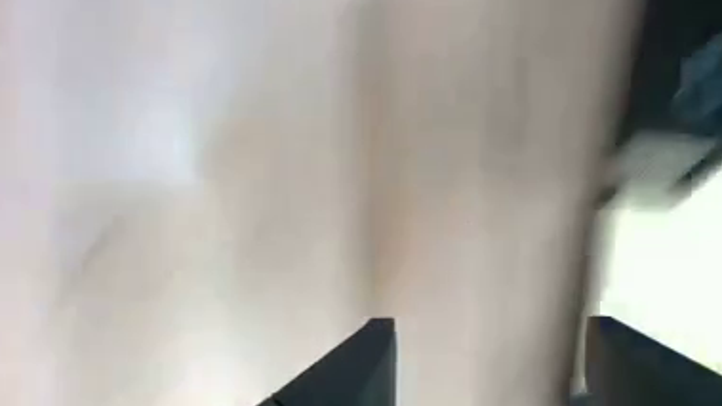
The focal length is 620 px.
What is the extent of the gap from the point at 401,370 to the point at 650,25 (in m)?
0.134

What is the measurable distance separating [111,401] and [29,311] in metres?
0.032

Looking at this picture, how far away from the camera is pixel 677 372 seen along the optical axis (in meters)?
0.076

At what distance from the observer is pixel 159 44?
172 mm

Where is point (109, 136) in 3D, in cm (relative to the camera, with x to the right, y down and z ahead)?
(-6.4, -1.7, 17.2)

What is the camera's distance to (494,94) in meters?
0.185

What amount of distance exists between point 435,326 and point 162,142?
0.094m

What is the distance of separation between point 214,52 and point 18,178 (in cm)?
5.9

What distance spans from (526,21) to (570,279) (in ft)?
0.268

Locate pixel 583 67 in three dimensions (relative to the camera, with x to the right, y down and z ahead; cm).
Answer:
(6.9, -4.2, 18.8)

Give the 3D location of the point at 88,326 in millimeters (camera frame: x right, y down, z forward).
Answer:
(-73, 34, 176)

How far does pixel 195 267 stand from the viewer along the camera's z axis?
0.179 metres

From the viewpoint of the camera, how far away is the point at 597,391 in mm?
95

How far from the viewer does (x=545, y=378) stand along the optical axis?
0.197 meters

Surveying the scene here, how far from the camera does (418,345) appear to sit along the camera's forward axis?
0.190 m

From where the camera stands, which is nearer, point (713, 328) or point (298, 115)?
point (298, 115)

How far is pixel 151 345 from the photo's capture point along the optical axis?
0.179 metres

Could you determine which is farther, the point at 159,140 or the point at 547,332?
the point at 547,332

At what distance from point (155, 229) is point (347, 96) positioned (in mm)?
64

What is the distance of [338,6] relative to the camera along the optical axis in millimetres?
177

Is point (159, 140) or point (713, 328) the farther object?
point (713, 328)
